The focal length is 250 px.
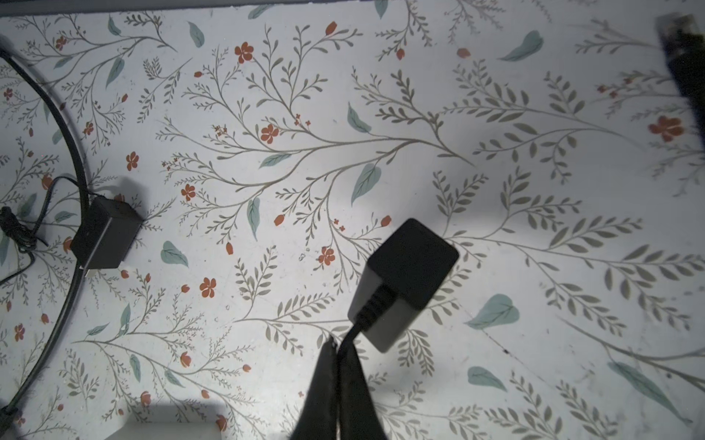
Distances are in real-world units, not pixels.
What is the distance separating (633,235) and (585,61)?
105mm

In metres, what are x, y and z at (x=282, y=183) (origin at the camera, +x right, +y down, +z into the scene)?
(-0.046, -0.024, 0.201)

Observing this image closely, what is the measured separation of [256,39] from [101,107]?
0.595 feet

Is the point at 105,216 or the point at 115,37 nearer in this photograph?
the point at 105,216

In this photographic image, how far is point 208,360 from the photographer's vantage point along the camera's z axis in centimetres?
20.5

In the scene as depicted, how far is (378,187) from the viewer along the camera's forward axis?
0.18 metres

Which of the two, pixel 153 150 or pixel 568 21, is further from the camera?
pixel 153 150

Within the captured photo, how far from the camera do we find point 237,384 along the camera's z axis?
7.78 inches

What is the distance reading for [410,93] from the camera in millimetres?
182

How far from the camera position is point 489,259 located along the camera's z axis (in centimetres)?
16.3

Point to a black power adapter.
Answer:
(408, 274)

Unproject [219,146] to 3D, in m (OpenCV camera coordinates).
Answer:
(-0.106, -0.056, 0.218)

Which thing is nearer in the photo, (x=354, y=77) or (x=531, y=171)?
(x=531, y=171)

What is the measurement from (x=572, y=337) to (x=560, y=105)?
0.14 metres

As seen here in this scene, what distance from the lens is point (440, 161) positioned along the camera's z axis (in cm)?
17.4

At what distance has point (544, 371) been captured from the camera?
151mm

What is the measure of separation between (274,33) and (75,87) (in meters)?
0.23

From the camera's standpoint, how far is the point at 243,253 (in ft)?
0.67
